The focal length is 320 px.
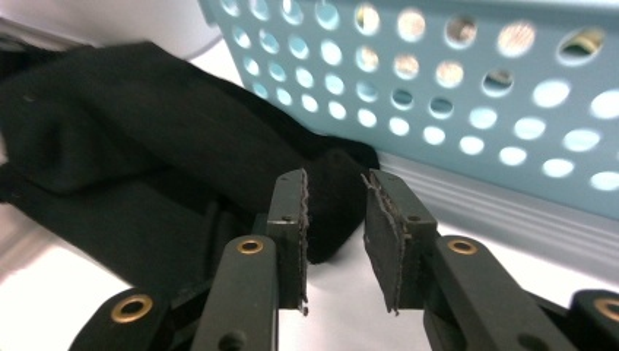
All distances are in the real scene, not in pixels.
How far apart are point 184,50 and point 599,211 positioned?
0.253 meters

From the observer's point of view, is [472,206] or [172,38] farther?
[172,38]

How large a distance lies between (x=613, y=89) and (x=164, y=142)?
16.4 centimetres

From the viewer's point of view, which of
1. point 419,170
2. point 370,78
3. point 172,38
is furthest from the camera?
point 172,38

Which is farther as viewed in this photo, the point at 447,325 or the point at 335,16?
the point at 335,16

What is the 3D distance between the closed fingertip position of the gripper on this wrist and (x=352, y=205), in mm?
16

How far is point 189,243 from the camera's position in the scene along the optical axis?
128 millimetres

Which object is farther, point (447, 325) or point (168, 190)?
point (168, 190)

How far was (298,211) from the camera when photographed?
0.080 metres

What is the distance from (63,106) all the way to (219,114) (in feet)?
0.283

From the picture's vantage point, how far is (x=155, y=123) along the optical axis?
150 millimetres

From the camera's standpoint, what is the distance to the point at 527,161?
119mm

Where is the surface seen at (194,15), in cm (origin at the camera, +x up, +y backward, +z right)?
(11.1, -22.0, -7.9)

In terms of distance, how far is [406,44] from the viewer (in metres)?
0.106

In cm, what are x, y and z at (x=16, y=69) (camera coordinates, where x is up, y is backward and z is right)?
(6.2, -18.5, -17.1)

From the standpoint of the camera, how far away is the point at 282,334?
11.6cm

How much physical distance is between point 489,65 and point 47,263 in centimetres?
19.8

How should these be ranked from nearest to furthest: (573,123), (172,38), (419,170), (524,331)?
(524,331) < (573,123) < (419,170) < (172,38)

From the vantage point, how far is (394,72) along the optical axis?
0.118 m

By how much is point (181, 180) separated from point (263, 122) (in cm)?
5.1

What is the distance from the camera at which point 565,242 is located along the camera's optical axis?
121mm

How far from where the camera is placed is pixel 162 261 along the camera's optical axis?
123 millimetres

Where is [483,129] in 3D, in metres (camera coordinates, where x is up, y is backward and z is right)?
(0.017, -0.118, 0.065)

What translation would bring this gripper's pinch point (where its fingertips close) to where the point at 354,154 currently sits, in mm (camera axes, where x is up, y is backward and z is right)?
(17, -40, 13)

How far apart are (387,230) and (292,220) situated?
0.086 ft

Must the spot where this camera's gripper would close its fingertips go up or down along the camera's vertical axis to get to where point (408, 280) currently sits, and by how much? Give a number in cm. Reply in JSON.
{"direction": "down", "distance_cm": 1.9}

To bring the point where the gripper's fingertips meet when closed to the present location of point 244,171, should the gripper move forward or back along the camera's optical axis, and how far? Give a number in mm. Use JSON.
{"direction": "forward", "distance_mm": 24}
